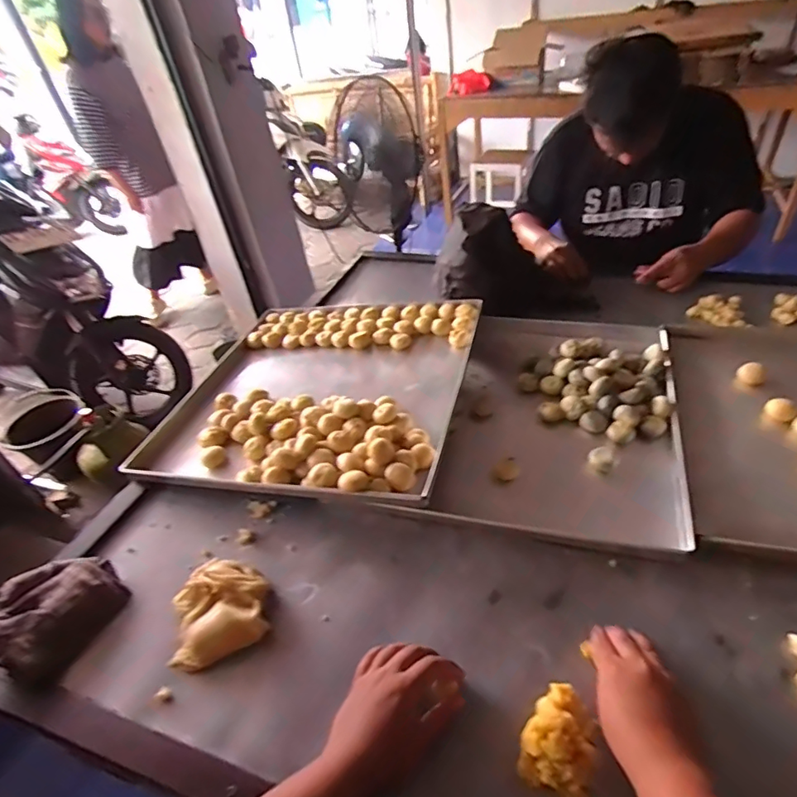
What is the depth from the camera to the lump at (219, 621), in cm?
60.4
